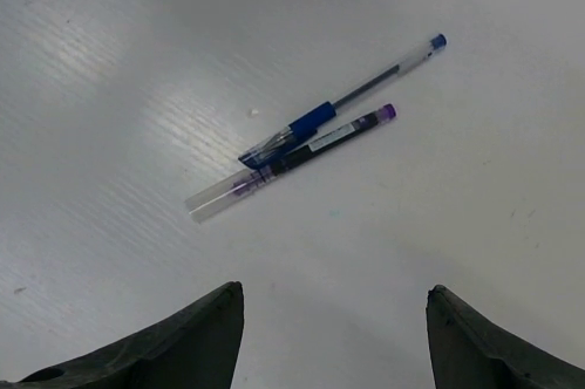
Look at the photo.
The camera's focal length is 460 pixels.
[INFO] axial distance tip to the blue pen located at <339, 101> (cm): 17
